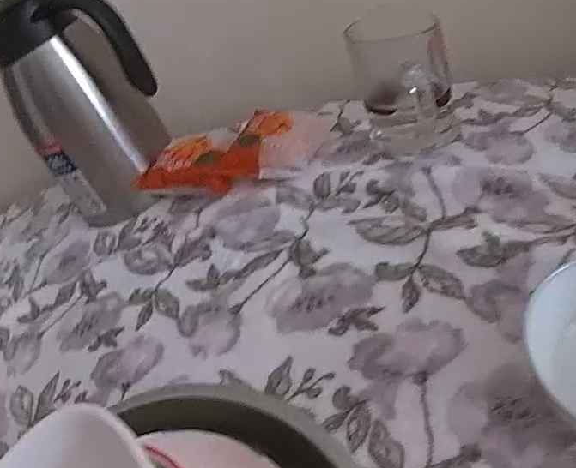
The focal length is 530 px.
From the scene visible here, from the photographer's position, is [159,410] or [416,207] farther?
[416,207]

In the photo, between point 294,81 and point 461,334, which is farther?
point 294,81

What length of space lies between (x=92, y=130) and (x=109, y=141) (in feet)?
0.069

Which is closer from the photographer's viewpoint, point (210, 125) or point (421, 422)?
point (421, 422)

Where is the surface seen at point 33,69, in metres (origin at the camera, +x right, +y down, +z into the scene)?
(-0.235, -0.174, 0.449)

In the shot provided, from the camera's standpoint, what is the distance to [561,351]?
251 mm

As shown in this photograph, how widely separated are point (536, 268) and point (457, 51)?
321 mm

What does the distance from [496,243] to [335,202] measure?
14.0 centimetres

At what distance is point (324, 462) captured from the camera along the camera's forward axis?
208 millimetres

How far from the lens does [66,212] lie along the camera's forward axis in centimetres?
62.5

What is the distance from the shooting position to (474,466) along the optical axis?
0.240 m

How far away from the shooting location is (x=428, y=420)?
27.0cm

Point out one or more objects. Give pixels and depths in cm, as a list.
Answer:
- thermos (78, 105): 47.5 cm
- mug (400, 79): 41.4 cm
- tabletop (482, 285): 32.7 cm

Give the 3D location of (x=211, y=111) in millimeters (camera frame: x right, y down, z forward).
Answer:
(-93, -156, 640)

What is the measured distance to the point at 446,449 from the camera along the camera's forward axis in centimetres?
25.3

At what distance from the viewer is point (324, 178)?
456mm

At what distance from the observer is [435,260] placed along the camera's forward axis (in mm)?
356

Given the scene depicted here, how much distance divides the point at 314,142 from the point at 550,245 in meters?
0.241
